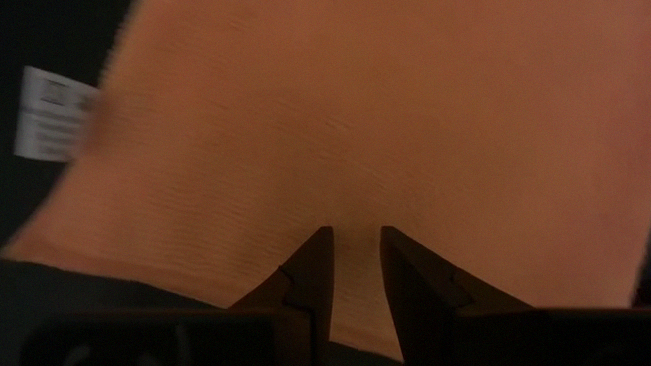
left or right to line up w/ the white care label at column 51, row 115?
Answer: left
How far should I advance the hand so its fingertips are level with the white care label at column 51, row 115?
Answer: 0.3 inches
